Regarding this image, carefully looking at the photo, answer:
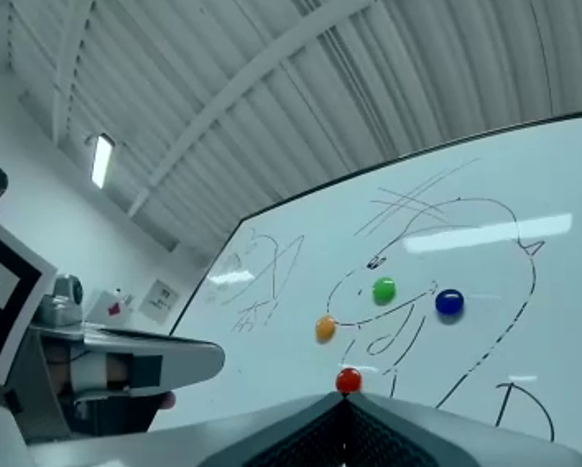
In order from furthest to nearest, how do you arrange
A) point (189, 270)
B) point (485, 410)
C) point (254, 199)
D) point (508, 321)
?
1. point (189, 270)
2. point (254, 199)
3. point (508, 321)
4. point (485, 410)

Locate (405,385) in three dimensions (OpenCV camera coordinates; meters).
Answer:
(0.099, 0.138, 0.181)

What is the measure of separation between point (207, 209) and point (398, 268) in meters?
3.203

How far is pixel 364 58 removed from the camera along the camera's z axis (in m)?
1.327

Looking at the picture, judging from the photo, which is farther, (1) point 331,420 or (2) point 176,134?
(2) point 176,134

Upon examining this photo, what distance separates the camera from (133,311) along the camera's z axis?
11.610ft

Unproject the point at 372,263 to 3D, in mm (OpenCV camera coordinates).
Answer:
(112, 41, 328)

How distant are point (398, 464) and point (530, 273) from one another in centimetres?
22.9

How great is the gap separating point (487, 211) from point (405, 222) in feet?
0.392

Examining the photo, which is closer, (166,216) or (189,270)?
(166,216)

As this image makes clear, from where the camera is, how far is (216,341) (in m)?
0.458

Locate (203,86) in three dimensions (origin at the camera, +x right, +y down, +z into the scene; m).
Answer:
(-0.748, -1.196, 1.952)

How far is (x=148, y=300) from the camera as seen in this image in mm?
3756

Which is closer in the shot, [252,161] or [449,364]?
[449,364]

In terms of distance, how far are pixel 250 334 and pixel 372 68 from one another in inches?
63.12

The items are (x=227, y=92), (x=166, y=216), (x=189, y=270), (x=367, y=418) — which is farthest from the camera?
(x=189, y=270)

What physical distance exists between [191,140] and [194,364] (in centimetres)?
264.1

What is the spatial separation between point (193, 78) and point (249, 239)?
1894 millimetres

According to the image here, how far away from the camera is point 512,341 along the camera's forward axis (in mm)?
141

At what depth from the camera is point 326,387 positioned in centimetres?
23.6

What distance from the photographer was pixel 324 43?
1368 millimetres

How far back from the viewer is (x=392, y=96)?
55.34 inches

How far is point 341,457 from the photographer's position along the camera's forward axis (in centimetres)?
8.3
